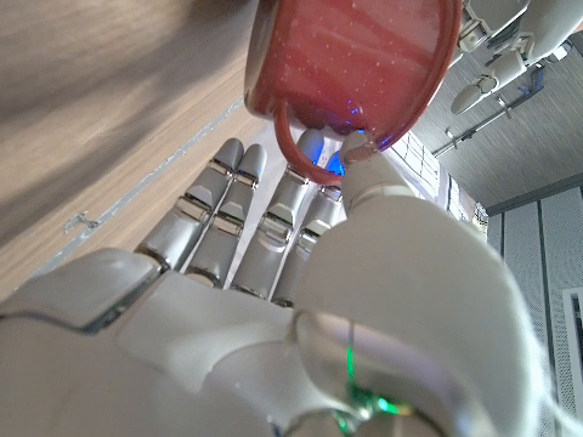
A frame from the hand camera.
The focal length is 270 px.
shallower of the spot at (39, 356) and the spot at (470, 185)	the spot at (39, 356)
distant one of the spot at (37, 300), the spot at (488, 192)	the spot at (488, 192)
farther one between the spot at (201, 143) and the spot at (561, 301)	the spot at (561, 301)
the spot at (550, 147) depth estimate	2.0 meters
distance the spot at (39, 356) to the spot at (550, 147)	2.6 meters
